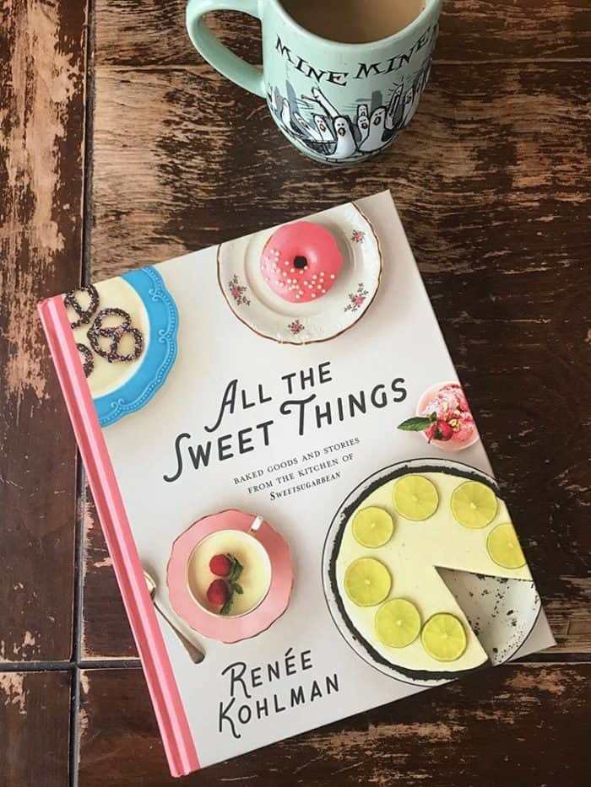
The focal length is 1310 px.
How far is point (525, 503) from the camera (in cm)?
69.6
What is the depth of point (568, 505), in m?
0.698
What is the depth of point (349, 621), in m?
0.663
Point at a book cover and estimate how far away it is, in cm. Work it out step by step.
Position in the image: (288, 483)
Opposite edges: (216, 247), (360, 711)
Apparent size = √((360 - 216)² + (711 - 247)²) = 486 px
True size ≈ 25.0 cm
Distance = focal length · true size / apparent size = 1310 · 25.0 / 486 = 67.4 cm
